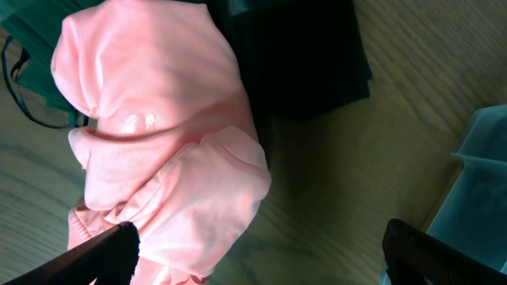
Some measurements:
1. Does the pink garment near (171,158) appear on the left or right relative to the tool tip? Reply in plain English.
My answer: left.
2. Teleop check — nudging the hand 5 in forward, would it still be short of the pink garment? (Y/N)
N
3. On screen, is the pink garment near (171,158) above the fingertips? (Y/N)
Y.
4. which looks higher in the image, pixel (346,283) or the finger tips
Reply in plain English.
The finger tips are higher in the image.
